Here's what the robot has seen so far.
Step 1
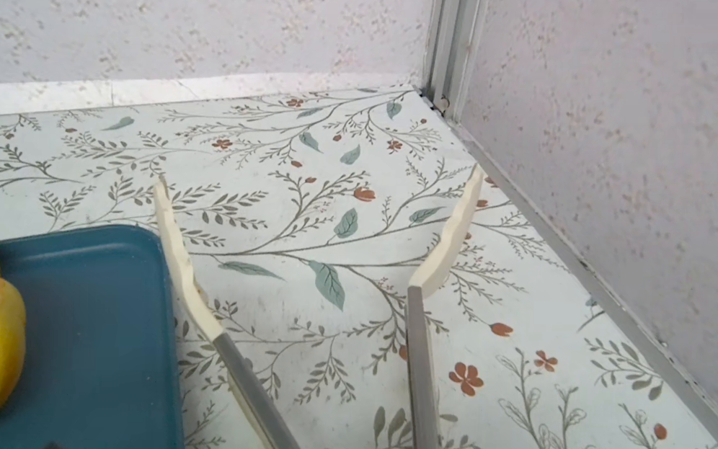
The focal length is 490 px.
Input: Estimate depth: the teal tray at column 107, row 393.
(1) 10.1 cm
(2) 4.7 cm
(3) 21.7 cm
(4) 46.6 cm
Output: 3
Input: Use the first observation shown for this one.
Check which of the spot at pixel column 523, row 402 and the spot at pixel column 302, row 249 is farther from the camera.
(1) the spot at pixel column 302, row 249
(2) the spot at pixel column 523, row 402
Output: 1
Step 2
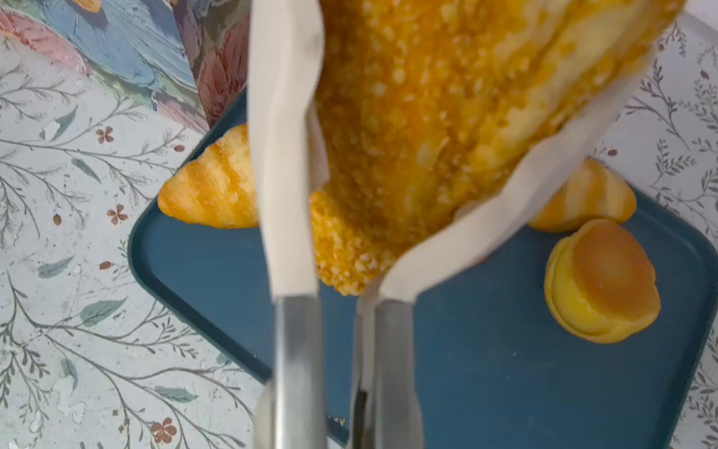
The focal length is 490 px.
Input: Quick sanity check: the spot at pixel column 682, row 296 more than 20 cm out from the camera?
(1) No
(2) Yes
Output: 2
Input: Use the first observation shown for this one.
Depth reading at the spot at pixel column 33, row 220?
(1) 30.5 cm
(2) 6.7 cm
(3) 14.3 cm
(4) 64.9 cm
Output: 1
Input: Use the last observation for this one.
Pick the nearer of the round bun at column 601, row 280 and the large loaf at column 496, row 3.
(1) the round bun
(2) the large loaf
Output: 2
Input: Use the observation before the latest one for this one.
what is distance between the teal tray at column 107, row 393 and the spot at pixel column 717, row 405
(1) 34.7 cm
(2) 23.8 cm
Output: 1
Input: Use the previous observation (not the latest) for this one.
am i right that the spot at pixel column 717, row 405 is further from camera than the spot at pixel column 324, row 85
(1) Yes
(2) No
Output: 2
